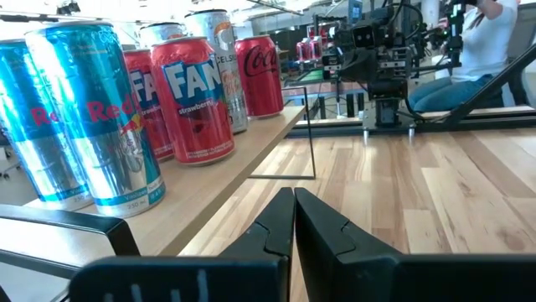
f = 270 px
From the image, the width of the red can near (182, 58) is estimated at 59 millimeters.
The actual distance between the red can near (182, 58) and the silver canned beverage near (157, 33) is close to 141 millimeters.
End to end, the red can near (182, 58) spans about 115 millimeters.
